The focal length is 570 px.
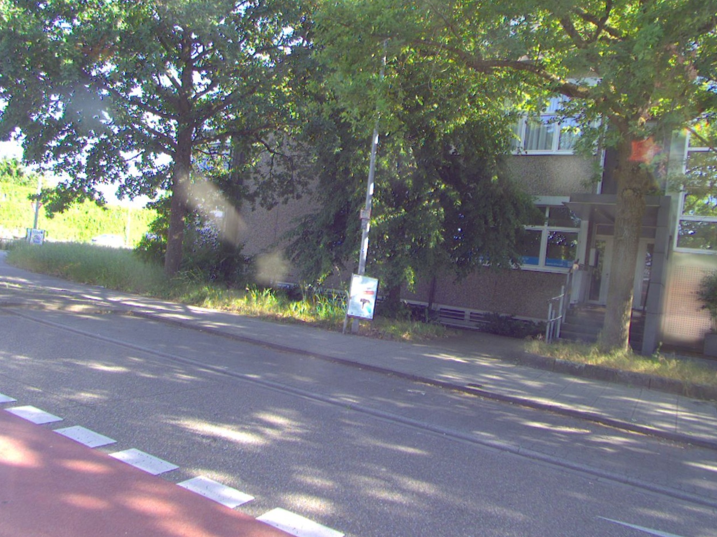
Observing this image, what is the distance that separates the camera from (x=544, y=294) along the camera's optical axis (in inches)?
746

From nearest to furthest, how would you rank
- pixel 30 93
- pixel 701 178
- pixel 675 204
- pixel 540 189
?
pixel 701 178 < pixel 30 93 < pixel 675 204 < pixel 540 189

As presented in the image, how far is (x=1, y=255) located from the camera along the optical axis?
81.1 ft

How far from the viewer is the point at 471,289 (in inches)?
794

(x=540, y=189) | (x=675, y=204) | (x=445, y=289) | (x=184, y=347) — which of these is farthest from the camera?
(x=445, y=289)

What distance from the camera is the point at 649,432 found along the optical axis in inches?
279

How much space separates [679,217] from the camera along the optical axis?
681 inches

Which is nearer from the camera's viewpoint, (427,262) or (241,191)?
(427,262)

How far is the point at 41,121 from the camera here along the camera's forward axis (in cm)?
1706

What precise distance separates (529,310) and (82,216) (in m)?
67.8

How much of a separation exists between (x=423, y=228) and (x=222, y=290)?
19.1 ft

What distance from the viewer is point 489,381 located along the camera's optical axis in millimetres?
8855

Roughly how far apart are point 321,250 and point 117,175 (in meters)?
9.15

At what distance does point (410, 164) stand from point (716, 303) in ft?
27.7

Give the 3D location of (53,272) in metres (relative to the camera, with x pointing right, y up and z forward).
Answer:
(-9.49, -0.13, 17.41)

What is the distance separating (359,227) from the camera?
14.2m

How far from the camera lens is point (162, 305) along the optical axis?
1316 centimetres

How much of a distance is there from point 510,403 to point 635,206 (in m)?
4.89

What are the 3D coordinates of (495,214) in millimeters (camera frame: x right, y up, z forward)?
(3549, 1341, 14853)

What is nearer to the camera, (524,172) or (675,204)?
(675,204)

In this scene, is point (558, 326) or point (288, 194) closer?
point (558, 326)

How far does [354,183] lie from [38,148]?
34.5 feet

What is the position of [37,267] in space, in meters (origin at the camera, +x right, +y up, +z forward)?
(-10.31, 0.04, 17.94)
